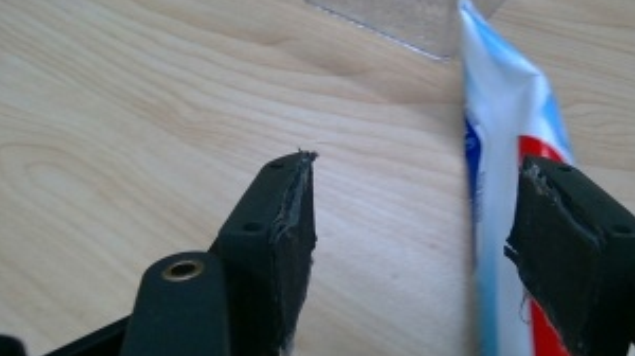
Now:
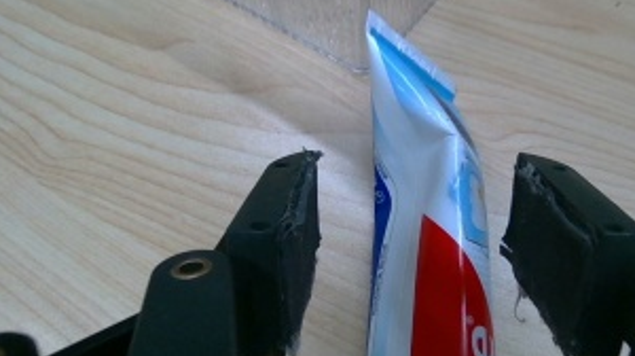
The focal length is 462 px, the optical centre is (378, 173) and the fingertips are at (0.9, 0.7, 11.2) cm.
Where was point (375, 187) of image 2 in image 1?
[466, 136]
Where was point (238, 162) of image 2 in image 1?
[344, 124]
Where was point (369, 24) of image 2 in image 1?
[461, 3]
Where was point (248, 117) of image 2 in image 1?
[350, 92]
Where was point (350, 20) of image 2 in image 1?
[429, 21]
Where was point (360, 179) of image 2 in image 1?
[450, 136]
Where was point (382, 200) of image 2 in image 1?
[472, 146]
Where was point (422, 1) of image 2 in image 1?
[488, 7]
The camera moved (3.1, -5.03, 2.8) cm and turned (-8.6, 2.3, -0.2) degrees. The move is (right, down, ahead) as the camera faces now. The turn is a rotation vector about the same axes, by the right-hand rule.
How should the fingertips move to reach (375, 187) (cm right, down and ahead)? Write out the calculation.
Match in image 1: (466, 136)
Lens distortion: small
Corrected for the turn = (466, 136) rotated by (8.6, -2.3, 0.2) degrees = (449, 66)
Parallax in y = 66 - 187 = -121 px
Pixels from centre = 66 - 173 = -107 px
Depth = (focal length × move down - pixels from centre × move ahead) / parallax = (462 × (-5.03) - (-107) × 2.8) / (-121) = (-2323.86 - (-299.6)) / (-121) = -2024.26 / (-121) = 16.7 cm
Right of the camera = (x - centre x) × depth / focal length = (375 - 378) × 16.7 / 462 = -0.1 cm
Down from the camera = (y - centre y) × depth / focal length = (187 - 173) × 16.7 / 462 = 0.5 cm
Offset = (right, down, depth) - fingertips = (-0.1, 0.5, 16.7) - (0.9, 0.7, 11.2) = (-1.0, -0.2, 5.5) cm
Between the fingers? no
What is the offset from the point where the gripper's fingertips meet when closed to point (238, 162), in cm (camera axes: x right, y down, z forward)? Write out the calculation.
Match in image 1: (344, 124)
Lens distortion: small
Corrected for the turn = (344, 124) rotated by (8.6, -2.3, 0.2) degrees = (324, 52)
Parallax in y = 52 - 162 = -110 px
Pixels from centre = 52 - 173 = -121 px
Depth = (focal length × move down - pixels from centre × move ahead) / parallax = (462 × (-5.03) - (-121) × 2.8) / (-110) = (-2323.86 - (-338.8)) / (-110) = -1985.06 / (-110) = 18.0 cm
Right of the camera = (x - centre x) × depth / focal length = (238 - 378) × 18.0 / 462 = -5.5 cm
Down from the camera = (y - centre y) × depth / focal length = (162 - 173) × 18.0 / 462 = -0.4 cm
Offset = (right, down, depth) - fingertips = (-5.5, -0.4, 18.0) - (0.9, 0.7, 11.2) = (-6.4, -1.1, 6.8) cm
Between the fingers? no
